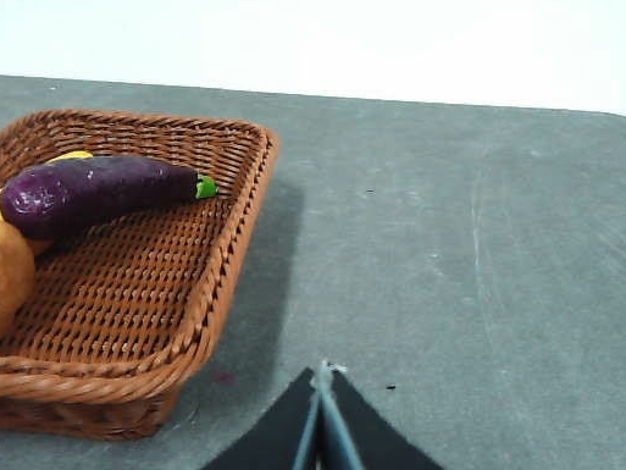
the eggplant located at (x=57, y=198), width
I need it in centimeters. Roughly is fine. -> about 4 cm
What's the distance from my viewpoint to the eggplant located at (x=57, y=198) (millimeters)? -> about 283 mm
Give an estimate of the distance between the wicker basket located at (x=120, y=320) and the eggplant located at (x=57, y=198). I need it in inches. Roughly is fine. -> about 3 in
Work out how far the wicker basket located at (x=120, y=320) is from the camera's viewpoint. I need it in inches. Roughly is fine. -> about 11 in
